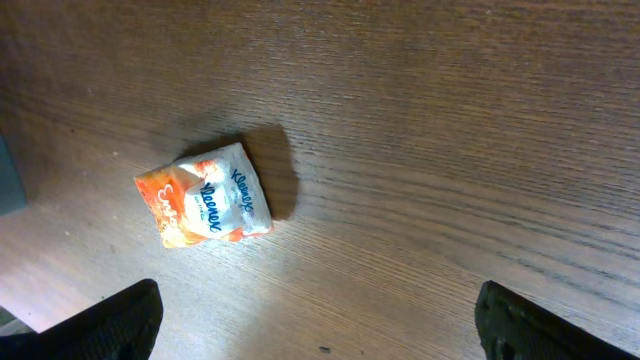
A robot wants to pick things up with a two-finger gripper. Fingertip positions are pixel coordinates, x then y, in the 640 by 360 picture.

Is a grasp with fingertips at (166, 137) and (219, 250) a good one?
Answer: Yes

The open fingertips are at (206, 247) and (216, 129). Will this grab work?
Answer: Yes

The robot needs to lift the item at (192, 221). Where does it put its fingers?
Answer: [[187, 136], [229, 244]]

